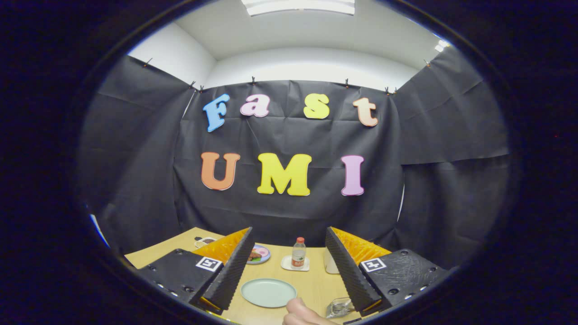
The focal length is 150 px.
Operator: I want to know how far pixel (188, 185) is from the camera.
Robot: about 92.7cm
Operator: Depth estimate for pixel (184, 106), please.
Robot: about 101.5cm
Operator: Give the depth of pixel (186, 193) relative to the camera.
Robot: about 91.7cm
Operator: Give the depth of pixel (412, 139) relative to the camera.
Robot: about 78.2cm
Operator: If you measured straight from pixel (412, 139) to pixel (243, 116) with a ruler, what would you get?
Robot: about 135.1cm
